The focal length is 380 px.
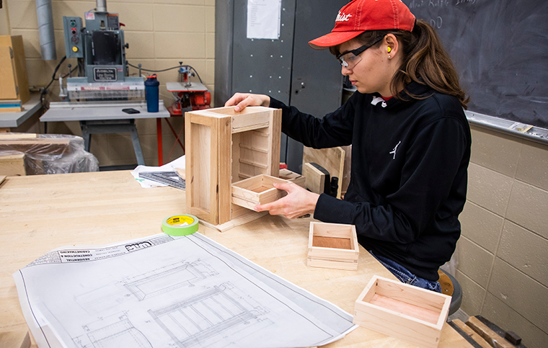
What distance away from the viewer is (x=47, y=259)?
2.96 ft

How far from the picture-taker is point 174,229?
42.3 inches

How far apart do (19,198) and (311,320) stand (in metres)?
1.11

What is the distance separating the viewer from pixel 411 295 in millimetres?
825

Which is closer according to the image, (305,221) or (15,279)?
(15,279)

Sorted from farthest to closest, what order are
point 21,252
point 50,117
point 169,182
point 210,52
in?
point 210,52
point 50,117
point 169,182
point 21,252

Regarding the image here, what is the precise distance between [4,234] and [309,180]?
1027 mm

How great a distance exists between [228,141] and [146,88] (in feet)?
6.05

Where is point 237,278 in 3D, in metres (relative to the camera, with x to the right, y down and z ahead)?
(-0.09, 0.24, 0.88)

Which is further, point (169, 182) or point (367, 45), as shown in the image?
point (169, 182)

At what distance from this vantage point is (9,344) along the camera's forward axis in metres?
0.62

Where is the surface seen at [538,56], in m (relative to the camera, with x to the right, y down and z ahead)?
(1.05, -0.47, 1.54)

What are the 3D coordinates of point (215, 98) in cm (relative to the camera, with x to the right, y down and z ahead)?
(-55, -71, 354)

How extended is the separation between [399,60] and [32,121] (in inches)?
117

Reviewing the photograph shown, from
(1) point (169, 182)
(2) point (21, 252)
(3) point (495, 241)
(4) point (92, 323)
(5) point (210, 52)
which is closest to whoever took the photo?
(4) point (92, 323)

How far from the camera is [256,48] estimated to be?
2.85 m

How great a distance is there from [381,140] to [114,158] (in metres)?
2.94

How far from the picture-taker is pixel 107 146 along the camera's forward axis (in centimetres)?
344

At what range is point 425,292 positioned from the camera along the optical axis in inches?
31.8

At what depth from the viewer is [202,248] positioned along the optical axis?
3.30 ft

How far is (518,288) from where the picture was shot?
5.54 ft

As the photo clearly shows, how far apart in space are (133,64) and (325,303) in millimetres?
3100

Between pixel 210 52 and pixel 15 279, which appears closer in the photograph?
pixel 15 279
